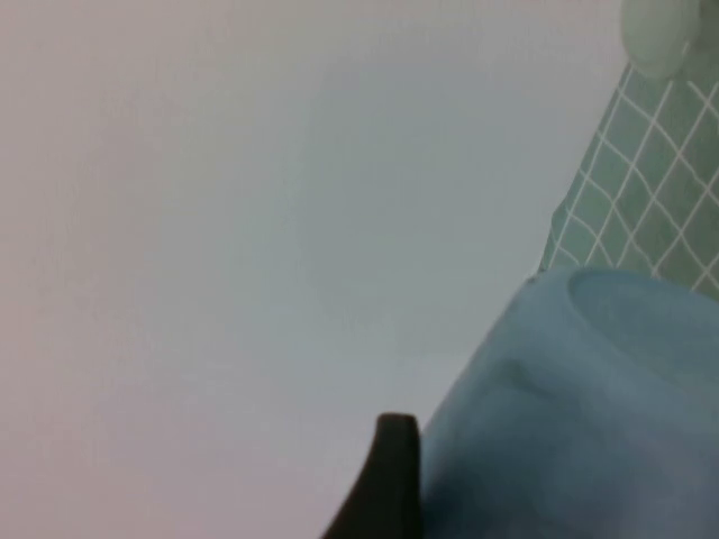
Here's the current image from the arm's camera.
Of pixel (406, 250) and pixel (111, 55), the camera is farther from pixel (406, 250).
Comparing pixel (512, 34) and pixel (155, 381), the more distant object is pixel (155, 381).
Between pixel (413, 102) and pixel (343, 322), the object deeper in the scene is pixel (343, 322).
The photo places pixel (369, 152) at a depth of 52.8 cm.
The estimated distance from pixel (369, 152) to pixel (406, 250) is 10.8 cm.
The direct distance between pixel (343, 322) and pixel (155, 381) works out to 19.2 cm.
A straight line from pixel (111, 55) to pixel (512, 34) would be 28.3 cm long.
